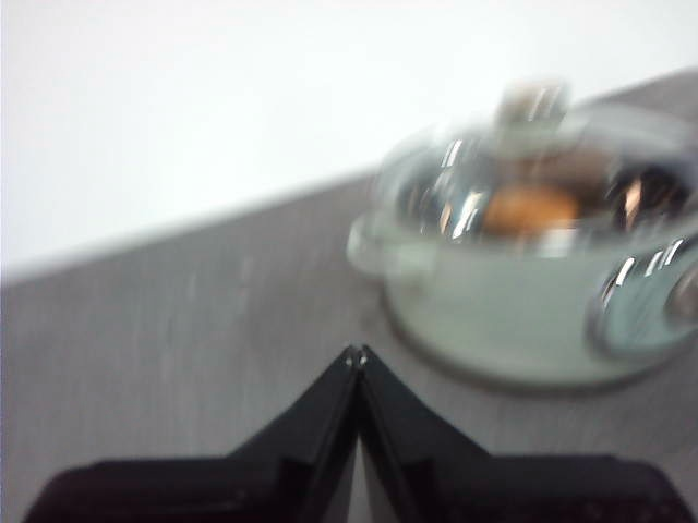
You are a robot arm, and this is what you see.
The z-distance from the camera to pixel (215, 151) is 0.726 m.
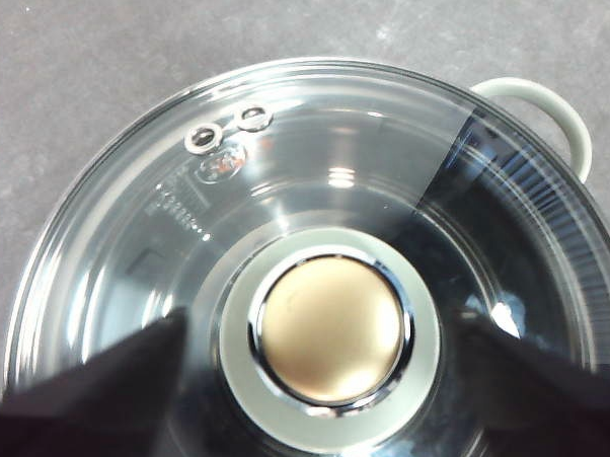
The z-distance from the camera to pixel (539, 319) is 0.175 m.
